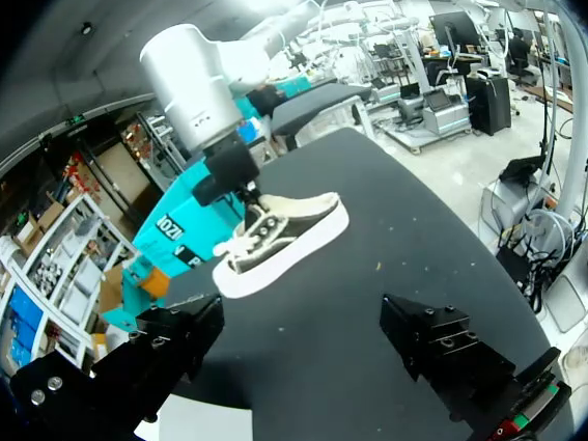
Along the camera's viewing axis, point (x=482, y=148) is 1.26 m out.
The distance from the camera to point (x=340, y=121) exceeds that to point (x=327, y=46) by 1.08 m.
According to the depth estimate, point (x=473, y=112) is 1.35 m from the camera.
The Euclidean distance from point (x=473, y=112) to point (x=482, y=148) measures 0.43 m.
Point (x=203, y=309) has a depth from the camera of 0.09 m.
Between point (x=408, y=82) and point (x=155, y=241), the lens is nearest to point (x=155, y=241).
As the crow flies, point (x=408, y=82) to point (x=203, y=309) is 3.64 m.
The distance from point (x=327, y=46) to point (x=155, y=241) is 2.42 m.
